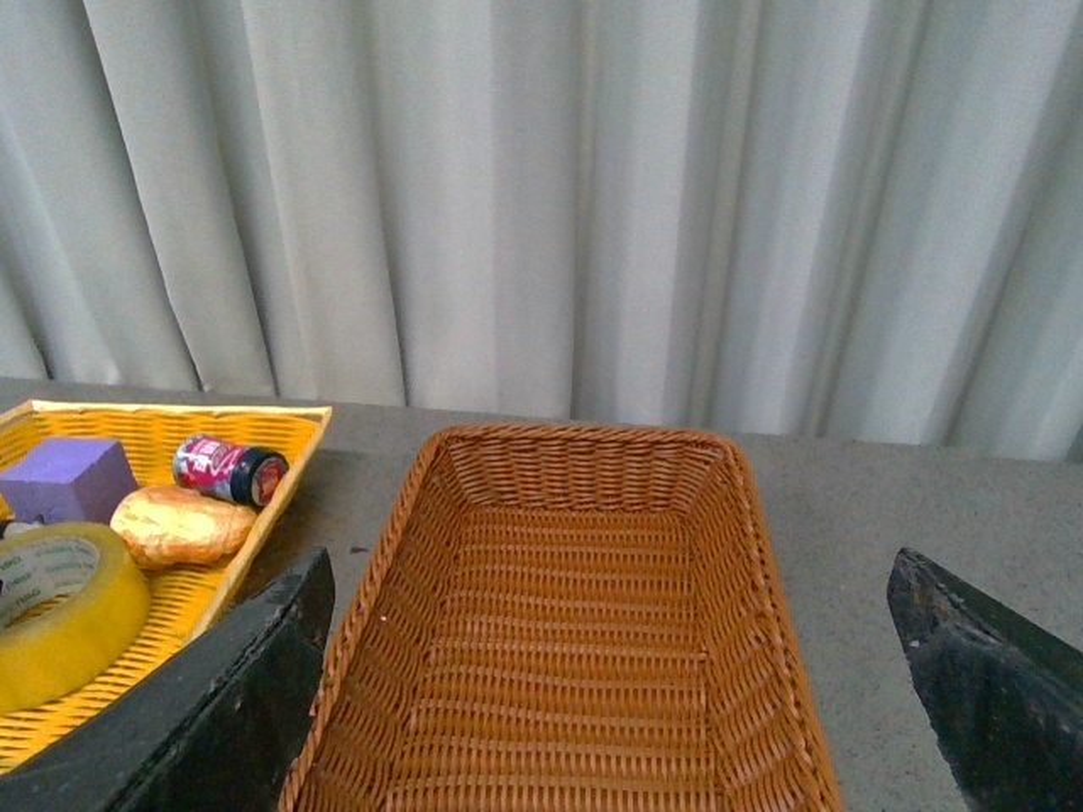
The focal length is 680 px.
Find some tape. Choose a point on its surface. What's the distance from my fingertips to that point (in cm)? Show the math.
Where the fingertips would meet: at (595, 565), depth ≈ 10.0 cm
Tape: at (61, 616), depth ≈ 38.9 cm
Forward = object depth - fingertip depth = 38.9 - 10.0 = 28.9 cm
Right of the fingertips ≈ -28.8 cm
Down from the fingertips ≈ 9.6 cm
Straight-line distance = √(forward² + right² + down²) = √(28.9² + (-28.8)² + 9.6²) = 41.9 cm
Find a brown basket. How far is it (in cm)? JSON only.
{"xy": [574, 437], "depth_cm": 52.2}
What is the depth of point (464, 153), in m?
0.556
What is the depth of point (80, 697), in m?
0.396
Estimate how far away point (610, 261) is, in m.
0.614
